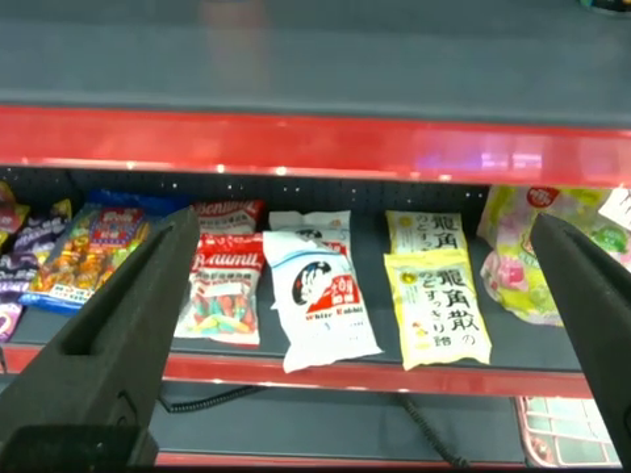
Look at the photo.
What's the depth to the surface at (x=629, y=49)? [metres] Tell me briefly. Maybe 0.331 m.
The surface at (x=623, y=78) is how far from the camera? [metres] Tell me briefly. About 0.304 m.
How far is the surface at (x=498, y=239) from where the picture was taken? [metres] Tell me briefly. It's roughly 0.572 m from the lens.
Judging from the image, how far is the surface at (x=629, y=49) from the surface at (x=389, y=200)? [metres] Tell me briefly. approx 0.389 m
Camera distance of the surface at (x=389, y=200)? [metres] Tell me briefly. It's roughly 0.687 m from the lens.
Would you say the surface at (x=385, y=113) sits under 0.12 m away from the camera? No.
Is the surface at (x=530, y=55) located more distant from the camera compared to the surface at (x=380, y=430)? No.
